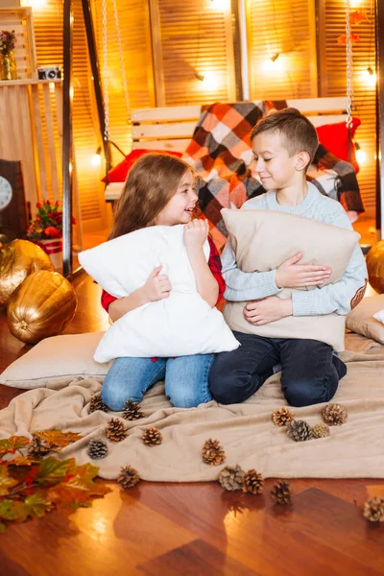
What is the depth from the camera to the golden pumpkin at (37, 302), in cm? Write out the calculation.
Opposite edges: (35, 271), (35, 344)
True size across the view ≈ 26.2 cm
Size in the image = 344 - 271 = 73 px
Focal length ≈ 730 px
Depth = focal length · true size / size in the image = 730 · 26.2 / 73 = 262.0 cm
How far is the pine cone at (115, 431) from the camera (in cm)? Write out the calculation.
Opposite edges: (116, 418), (116, 442)
True size across the view ≈ 5.6 cm
Size in the image = 442 - 418 = 24 px
Depth = focal length · true size / size in the image = 730 · 5.6 / 24 = 170.3 cm
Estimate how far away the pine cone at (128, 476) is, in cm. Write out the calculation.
Opposite edges: (128, 465), (128, 489)
True size across the view ≈ 4.9 cm
Size in the image = 489 - 465 = 24 px
Depth = focal length · true size / size in the image = 730 · 4.9 / 24 = 149.0 cm
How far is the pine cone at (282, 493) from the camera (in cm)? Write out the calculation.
Opposite edges: (282, 480), (282, 505)
True size across the view ≈ 4.8 cm
Size in the image = 505 - 480 = 25 px
Depth = focal length · true size / size in the image = 730 · 4.8 / 25 = 140.2 cm
